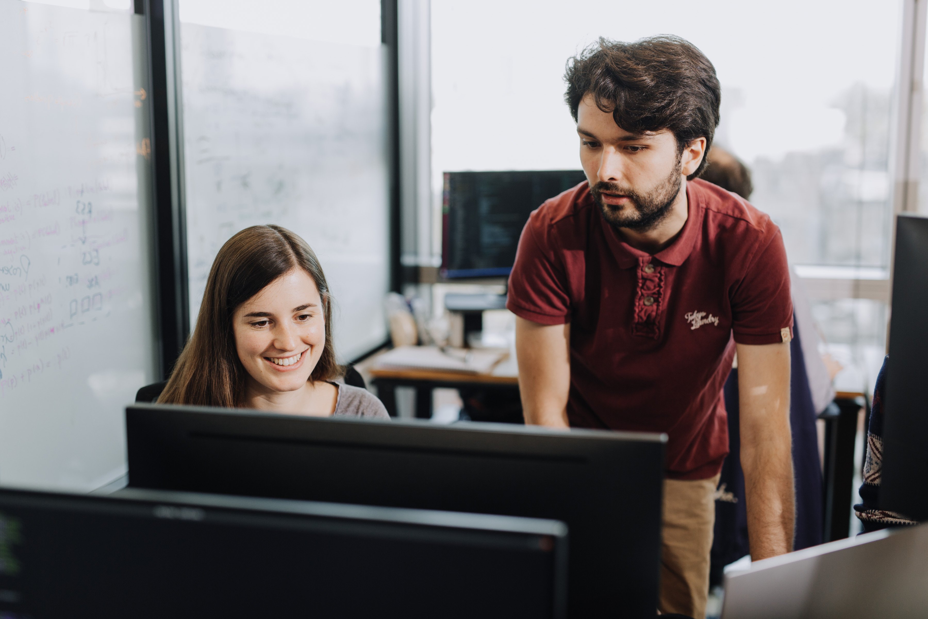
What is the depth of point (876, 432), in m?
1.233
